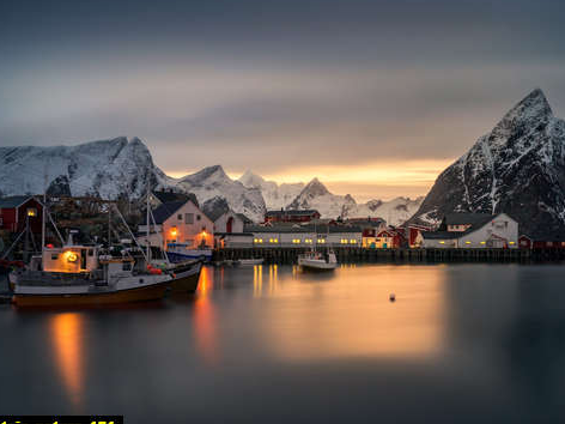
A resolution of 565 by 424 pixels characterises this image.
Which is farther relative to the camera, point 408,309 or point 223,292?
point 223,292

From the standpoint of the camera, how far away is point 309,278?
5974cm

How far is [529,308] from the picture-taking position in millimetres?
36370

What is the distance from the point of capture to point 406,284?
174ft

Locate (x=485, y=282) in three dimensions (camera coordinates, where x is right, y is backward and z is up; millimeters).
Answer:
(21961, -55345, -7597)

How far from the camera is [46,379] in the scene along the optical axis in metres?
19.0

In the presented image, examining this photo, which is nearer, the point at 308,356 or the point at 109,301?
the point at 308,356

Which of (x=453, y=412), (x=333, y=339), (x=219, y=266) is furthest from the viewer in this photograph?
(x=219, y=266)

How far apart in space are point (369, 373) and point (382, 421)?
5070 millimetres

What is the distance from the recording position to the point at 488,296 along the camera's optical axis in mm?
43225

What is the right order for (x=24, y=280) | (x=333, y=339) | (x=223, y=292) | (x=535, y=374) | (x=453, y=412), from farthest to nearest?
(x=223, y=292), (x=24, y=280), (x=333, y=339), (x=535, y=374), (x=453, y=412)

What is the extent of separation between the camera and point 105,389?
17.7 metres

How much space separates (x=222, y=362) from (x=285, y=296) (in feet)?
72.3

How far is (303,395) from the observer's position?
16.8 metres

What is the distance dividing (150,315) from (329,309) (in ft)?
40.3

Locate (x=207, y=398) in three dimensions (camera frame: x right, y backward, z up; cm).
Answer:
(-240, -1678, -600)

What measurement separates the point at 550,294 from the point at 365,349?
28.9m

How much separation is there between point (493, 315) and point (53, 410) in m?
27.3

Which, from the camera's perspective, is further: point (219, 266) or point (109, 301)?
point (219, 266)

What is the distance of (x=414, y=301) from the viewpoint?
40.5m

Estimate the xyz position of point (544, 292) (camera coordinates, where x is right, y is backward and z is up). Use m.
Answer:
(23.40, -45.50, -7.24)

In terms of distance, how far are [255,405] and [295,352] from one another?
7471 millimetres

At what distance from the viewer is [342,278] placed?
59850mm
